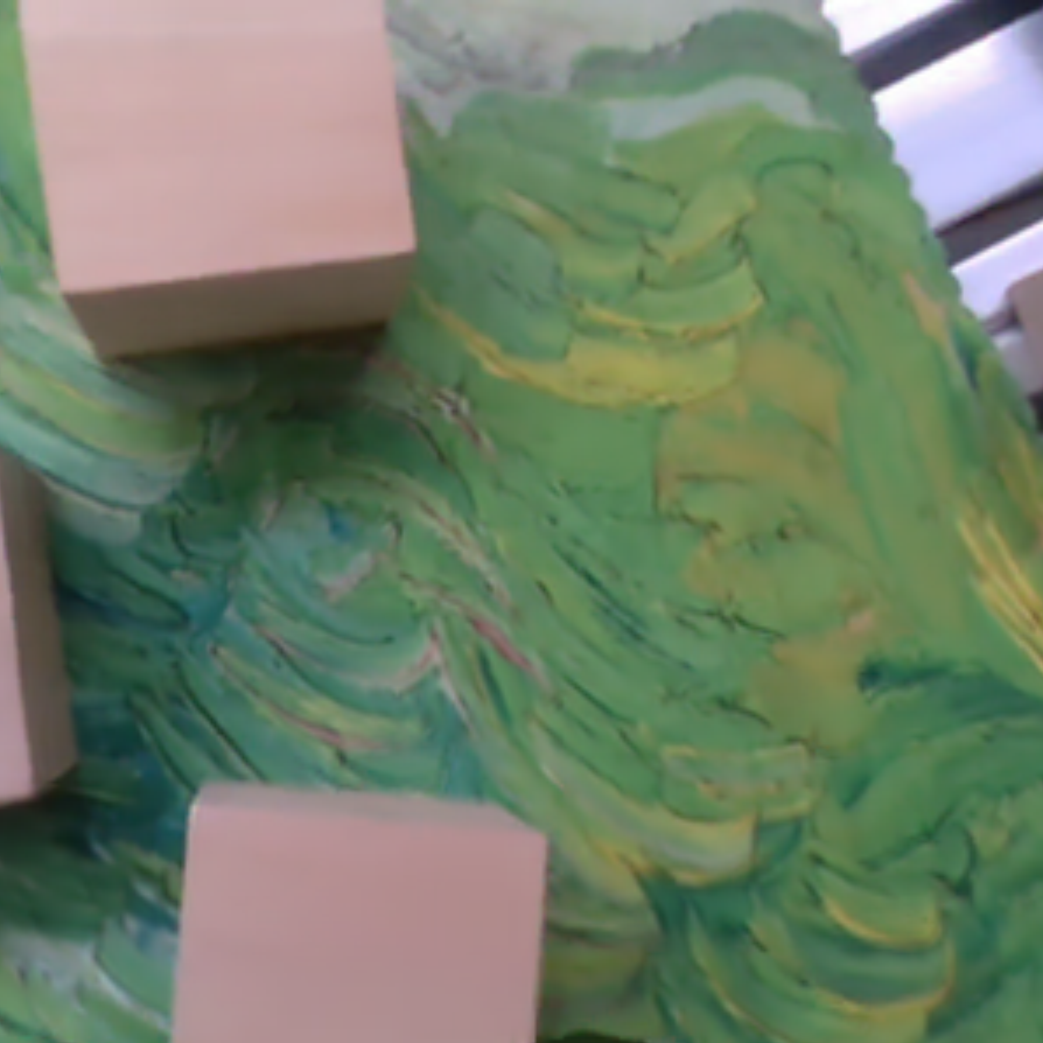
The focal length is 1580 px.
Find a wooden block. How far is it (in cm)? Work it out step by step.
Location: (218, 117)
Endpoints: (45, 182), (399, 138)
Span in pixels = sqrt((399 - 45)**2 + (182 - 138)**2) = 357 px
Actual span ~ 5.9 cm
Depth = focal length * actual span / span in pixels = 1580 * 5.9 / 357 = 26.1 cm
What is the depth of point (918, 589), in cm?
32.9
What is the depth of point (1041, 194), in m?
0.335
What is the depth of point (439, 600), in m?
0.323
